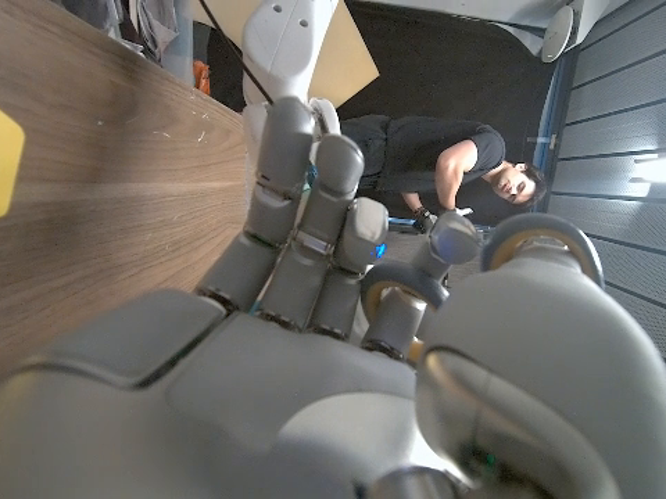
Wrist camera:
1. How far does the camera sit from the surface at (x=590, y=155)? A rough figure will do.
5 ft
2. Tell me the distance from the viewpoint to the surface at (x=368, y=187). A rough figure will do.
5 ft
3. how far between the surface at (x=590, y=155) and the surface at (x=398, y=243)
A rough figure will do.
4 ft
